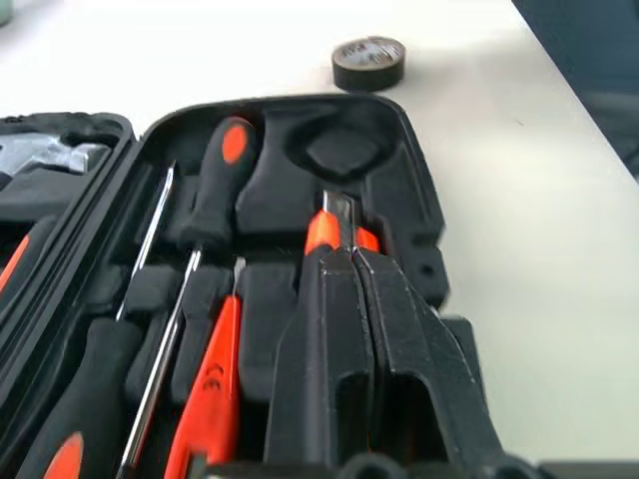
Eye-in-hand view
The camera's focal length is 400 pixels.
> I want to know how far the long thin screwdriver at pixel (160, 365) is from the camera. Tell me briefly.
0.131m.
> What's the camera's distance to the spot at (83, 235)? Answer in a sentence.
I'd say 0.166m.
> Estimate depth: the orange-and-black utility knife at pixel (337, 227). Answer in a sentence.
The camera is 0.149m from the orange-and-black utility knife at pixel (337, 227).
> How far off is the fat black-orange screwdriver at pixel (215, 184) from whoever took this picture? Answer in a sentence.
It's about 0.181m away.
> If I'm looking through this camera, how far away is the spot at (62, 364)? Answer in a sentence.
It's 0.133m away.
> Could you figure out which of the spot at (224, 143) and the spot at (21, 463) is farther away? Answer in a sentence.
That's the spot at (224, 143).
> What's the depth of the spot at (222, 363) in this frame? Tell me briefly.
0.126m from the camera.
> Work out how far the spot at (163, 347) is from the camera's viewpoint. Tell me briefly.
About 0.135m.
